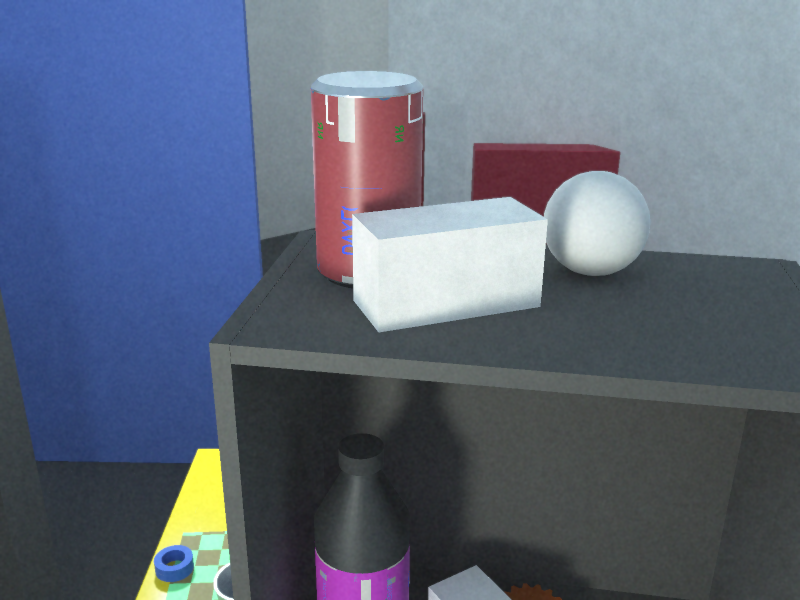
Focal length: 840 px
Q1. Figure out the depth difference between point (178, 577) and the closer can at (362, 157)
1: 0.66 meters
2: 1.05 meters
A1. 1

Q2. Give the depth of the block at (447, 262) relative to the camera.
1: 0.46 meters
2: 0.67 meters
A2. 1

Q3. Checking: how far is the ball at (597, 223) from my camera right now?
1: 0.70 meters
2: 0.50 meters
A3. 2

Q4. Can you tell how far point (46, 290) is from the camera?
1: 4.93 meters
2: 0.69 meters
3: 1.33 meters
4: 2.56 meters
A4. 4

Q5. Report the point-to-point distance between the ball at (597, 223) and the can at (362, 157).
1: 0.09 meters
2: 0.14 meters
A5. 2

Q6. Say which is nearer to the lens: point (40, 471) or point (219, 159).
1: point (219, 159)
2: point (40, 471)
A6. 1

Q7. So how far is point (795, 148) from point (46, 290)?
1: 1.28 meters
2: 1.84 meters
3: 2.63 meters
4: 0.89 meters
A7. 3

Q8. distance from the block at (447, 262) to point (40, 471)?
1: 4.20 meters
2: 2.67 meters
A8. 2

